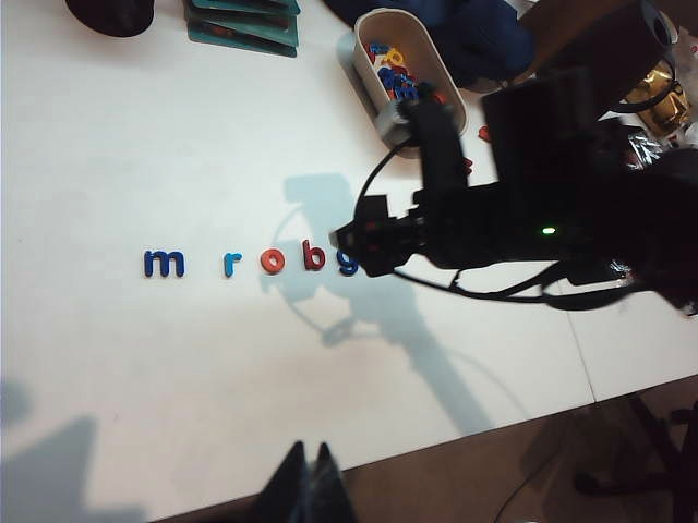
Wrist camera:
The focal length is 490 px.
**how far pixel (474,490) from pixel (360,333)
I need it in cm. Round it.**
Looks like 109cm.

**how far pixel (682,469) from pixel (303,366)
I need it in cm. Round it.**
Looks like 153cm.

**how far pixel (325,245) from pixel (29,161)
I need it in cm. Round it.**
Looks like 28cm.

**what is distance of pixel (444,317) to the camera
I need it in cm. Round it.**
About 59cm from the camera.

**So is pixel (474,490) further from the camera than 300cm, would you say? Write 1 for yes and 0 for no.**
0

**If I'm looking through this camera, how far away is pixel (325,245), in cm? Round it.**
Depth: 55cm.

